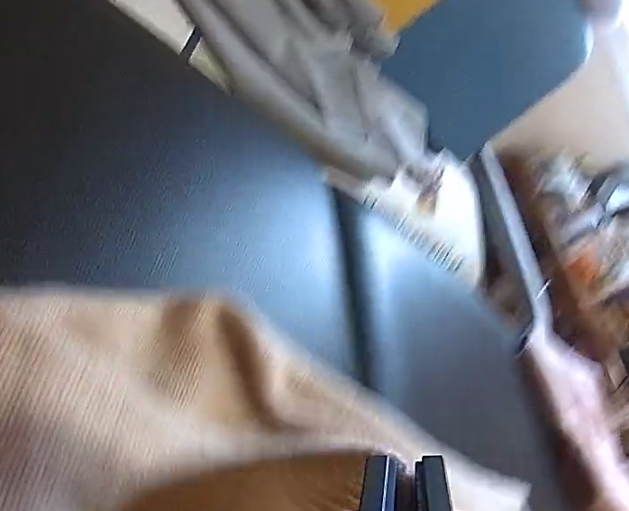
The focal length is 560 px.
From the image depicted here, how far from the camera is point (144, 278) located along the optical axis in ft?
0.81

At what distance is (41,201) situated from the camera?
218 mm

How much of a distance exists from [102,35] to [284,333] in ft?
0.69

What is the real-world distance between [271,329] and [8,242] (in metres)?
0.15

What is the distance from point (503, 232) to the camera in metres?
1.05

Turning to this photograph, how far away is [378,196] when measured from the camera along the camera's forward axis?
79.7 cm

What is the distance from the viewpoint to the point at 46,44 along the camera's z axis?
0.835 feet

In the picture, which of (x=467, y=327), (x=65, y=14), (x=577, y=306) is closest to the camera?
(x=65, y=14)

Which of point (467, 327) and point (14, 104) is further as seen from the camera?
point (467, 327)

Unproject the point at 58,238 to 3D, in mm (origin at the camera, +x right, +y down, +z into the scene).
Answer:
(-109, -10, 217)

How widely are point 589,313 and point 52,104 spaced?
1.48m

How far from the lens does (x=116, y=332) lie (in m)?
0.21

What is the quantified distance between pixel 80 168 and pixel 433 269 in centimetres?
38.4

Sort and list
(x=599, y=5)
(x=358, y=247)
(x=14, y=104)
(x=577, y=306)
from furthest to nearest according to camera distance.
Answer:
(x=577, y=306), (x=599, y=5), (x=358, y=247), (x=14, y=104)

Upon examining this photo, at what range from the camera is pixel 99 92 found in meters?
0.28

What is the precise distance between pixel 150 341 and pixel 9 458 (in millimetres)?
84

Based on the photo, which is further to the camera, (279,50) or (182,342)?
(279,50)

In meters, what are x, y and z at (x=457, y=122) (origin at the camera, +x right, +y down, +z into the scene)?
(0.280, -0.274, 1.072)

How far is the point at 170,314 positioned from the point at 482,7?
88.9 centimetres

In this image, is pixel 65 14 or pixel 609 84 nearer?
pixel 65 14

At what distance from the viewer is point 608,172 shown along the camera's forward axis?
5.480 ft

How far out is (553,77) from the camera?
1062 millimetres

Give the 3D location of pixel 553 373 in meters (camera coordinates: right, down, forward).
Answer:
(0.304, 0.149, 0.648)
